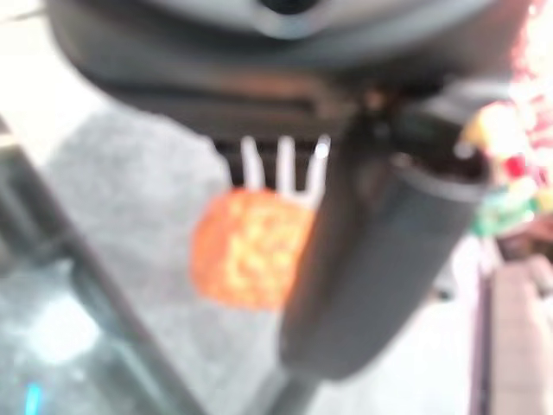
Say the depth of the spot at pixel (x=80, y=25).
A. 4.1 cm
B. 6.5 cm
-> A
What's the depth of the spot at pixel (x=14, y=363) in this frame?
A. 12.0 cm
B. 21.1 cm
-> A
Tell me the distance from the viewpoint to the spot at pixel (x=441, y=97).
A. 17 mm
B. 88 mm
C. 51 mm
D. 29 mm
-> C
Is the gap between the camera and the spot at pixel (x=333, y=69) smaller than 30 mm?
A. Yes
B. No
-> B
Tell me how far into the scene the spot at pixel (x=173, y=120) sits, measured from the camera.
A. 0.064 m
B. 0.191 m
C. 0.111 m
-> A
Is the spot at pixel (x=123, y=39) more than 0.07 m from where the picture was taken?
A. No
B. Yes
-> A
